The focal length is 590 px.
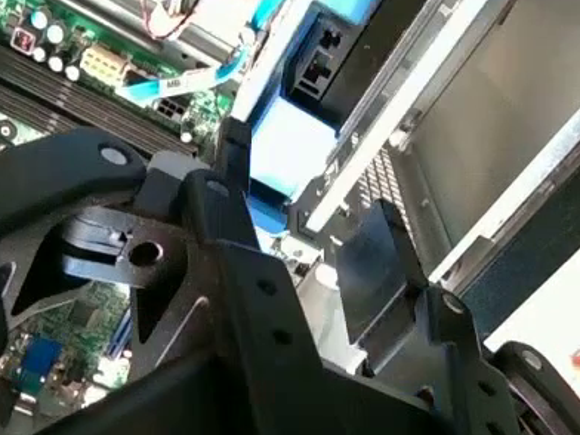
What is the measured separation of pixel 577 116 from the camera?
158mm

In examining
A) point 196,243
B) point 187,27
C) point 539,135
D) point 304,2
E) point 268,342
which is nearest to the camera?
point 268,342

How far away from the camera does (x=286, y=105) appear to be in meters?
0.170

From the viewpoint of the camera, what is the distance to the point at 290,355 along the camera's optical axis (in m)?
0.076

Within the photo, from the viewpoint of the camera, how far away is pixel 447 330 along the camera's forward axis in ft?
0.363

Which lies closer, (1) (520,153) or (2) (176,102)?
(1) (520,153)

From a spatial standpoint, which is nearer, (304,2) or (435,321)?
(435,321)

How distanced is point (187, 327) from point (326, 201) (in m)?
0.100

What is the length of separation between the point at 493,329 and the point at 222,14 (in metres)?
0.207

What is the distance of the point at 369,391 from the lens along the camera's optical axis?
88mm

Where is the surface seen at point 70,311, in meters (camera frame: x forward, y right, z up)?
(0.393, -0.150, -0.064)

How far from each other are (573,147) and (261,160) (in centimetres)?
8.8

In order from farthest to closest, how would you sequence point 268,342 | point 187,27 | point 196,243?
point 187,27 > point 196,243 > point 268,342

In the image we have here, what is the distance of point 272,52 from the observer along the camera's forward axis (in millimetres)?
171

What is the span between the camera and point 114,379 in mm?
425

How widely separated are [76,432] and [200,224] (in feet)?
0.151

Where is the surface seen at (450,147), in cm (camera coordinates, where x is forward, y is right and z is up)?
(28.3, 7.6, 3.3)

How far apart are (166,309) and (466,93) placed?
0.226m

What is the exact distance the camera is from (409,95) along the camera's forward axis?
0.171 metres

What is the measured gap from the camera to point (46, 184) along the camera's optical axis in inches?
3.56

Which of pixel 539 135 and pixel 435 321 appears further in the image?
pixel 539 135

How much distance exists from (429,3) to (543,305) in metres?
0.301

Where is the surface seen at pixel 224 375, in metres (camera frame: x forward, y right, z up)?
(0.077, -0.009, -0.021)
